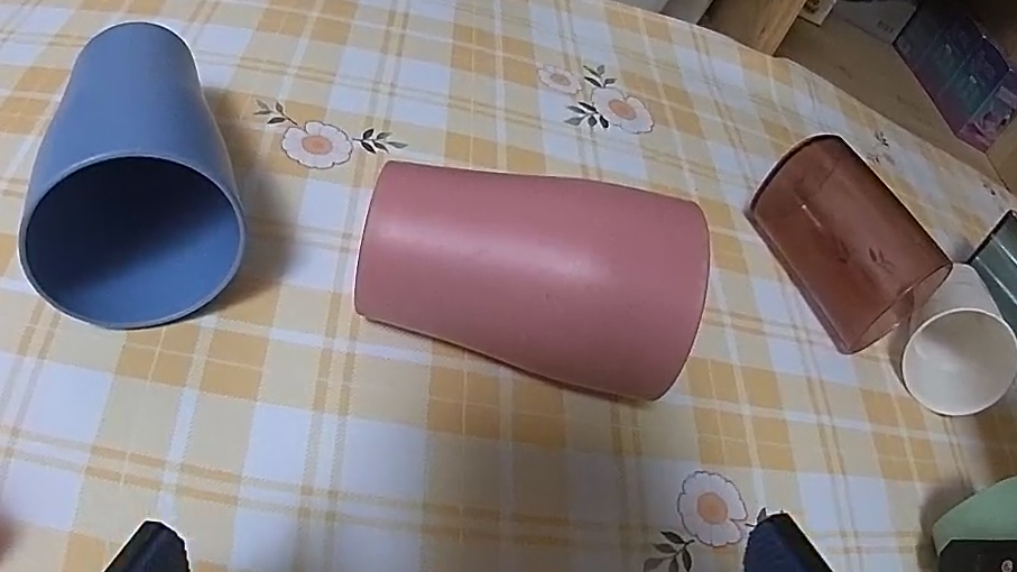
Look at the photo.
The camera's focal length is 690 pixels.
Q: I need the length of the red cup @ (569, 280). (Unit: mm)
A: 103 millimetres
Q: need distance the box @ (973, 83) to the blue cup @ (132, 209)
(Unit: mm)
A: 811 millimetres
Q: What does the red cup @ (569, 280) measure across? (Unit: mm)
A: 61 millimetres
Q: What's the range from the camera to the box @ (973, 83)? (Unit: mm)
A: 581 millimetres
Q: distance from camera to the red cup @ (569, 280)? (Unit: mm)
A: 201 millimetres
